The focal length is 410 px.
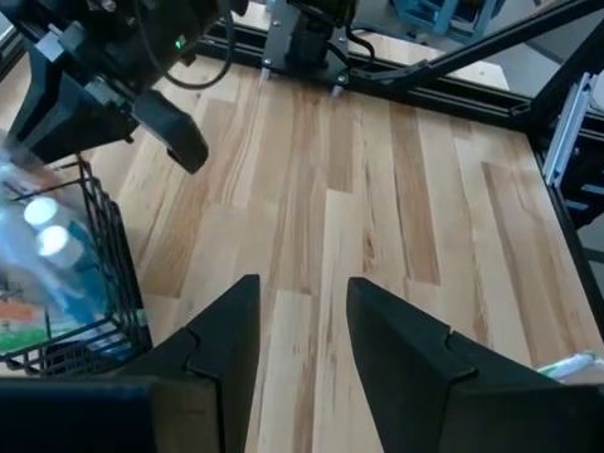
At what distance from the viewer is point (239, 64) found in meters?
0.590

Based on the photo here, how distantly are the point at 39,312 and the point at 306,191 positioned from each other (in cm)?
31.4

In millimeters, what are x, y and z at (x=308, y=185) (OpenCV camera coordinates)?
(7, -48, 486)

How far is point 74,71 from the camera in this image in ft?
0.807

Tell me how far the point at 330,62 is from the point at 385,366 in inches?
22.96

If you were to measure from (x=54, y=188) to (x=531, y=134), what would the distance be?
66.0 cm

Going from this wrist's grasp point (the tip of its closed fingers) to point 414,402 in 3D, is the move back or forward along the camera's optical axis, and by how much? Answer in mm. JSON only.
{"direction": "back", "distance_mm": 39}

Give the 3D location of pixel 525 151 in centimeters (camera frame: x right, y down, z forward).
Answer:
(33.2, -11.2, 63.5)

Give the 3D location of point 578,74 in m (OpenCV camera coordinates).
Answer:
(0.372, -0.205, 0.580)

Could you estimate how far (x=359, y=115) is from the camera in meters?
0.589

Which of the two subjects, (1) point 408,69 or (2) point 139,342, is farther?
(1) point 408,69

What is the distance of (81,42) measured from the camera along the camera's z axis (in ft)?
0.757

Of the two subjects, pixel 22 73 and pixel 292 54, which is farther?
pixel 292 54

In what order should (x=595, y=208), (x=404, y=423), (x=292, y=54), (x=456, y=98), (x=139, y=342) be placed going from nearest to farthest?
(x=404, y=423) < (x=139, y=342) < (x=292, y=54) < (x=456, y=98) < (x=595, y=208)

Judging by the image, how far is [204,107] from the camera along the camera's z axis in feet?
1.705

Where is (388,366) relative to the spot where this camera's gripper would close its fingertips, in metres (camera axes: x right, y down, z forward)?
(0.016, 0.007, -0.030)

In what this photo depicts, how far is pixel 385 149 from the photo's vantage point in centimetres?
56.0

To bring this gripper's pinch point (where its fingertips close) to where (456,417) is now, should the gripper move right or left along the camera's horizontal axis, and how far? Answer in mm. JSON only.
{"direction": "right", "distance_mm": 21}

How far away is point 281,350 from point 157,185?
0.219m

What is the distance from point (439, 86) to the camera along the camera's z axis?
64.9 centimetres

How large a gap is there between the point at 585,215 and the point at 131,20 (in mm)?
831

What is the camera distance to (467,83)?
667 mm

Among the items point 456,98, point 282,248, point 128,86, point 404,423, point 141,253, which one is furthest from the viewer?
point 456,98

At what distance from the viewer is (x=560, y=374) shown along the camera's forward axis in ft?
1.359

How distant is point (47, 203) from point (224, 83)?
1.163ft

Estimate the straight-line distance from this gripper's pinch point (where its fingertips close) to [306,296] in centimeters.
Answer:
29.5
